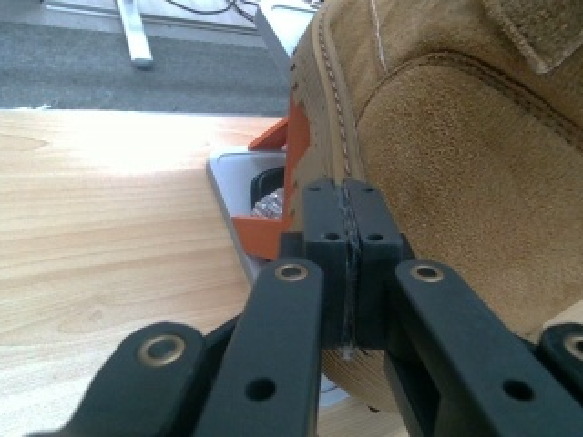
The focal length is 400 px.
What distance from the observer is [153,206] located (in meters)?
0.350

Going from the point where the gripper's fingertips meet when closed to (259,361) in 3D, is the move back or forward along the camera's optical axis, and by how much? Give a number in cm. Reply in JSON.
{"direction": "back", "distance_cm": 5.2}

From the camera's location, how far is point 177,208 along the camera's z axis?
14.10 inches

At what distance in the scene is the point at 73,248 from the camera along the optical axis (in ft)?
0.999

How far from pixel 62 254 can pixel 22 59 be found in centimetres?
120.1

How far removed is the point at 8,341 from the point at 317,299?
0.884 feet

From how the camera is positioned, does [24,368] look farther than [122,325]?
No

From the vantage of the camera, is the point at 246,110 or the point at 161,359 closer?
the point at 161,359

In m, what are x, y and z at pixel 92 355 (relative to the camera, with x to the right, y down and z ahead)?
(-0.132, 0.091, 0.268)

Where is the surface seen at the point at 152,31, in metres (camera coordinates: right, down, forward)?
(-0.516, -0.694, 1.489)

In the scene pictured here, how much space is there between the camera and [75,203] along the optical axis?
0.326 m

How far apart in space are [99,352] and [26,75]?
1.211 meters

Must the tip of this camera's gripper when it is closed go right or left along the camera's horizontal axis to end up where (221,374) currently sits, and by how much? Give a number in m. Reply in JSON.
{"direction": "left", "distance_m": 0.020}

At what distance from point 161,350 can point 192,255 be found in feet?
0.925

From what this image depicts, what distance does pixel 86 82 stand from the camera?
1.234 m

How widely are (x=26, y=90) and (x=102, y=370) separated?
1357mm

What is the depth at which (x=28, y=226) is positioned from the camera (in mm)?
302

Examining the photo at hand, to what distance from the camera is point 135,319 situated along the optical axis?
0.953 feet

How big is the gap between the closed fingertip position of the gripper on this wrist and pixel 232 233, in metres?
0.259

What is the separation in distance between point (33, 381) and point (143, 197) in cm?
16.0

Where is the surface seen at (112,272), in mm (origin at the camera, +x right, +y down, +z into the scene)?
(-135, 41, 305)

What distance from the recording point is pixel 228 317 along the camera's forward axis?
318 mm

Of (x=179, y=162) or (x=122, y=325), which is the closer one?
(x=122, y=325)

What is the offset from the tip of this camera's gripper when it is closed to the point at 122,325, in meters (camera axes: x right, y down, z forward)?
(-0.129, 0.080, 0.178)

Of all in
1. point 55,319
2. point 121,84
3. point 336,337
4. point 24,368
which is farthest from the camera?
point 121,84

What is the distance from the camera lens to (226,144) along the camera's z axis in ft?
1.401

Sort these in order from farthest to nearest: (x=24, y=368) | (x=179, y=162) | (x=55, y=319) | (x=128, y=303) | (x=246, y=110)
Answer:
1. (x=246, y=110)
2. (x=179, y=162)
3. (x=128, y=303)
4. (x=55, y=319)
5. (x=24, y=368)
